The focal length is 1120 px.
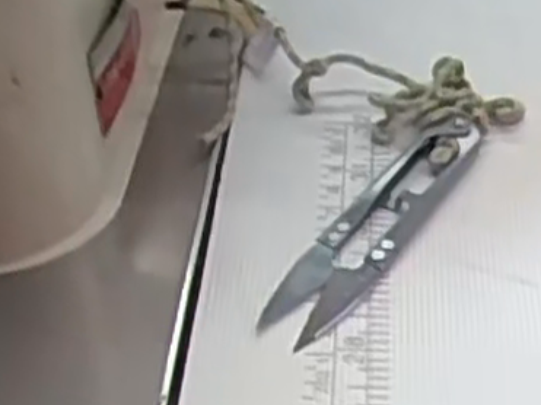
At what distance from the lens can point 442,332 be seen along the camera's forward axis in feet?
0.986

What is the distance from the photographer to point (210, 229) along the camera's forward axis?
1.096ft

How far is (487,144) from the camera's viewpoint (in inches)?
14.14

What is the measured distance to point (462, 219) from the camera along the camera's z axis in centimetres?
33.1

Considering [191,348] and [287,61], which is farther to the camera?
[287,61]

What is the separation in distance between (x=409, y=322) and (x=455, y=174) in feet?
0.207

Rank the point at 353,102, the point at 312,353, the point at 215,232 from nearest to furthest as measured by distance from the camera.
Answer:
1. the point at 312,353
2. the point at 215,232
3. the point at 353,102

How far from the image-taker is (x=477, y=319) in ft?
0.996

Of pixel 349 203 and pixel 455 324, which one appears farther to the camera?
pixel 349 203

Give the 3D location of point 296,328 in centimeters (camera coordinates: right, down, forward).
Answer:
(0.7, 3.4, 30.3)

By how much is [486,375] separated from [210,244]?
91mm

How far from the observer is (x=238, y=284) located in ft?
1.049

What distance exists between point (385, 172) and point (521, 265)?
0.181ft

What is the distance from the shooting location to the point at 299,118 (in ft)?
1.245

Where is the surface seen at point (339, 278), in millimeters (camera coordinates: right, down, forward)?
(19, 22, 315)

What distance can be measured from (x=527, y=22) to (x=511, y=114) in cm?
6.4

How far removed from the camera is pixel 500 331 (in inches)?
11.88

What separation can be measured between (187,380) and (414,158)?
0.356ft

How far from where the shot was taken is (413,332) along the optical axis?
11.80 inches

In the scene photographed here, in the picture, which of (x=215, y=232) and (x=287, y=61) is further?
(x=287, y=61)

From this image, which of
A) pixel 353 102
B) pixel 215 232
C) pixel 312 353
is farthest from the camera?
pixel 353 102

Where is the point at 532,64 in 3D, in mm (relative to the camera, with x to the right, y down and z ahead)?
(94, -49, 395)

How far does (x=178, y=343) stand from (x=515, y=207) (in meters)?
0.111
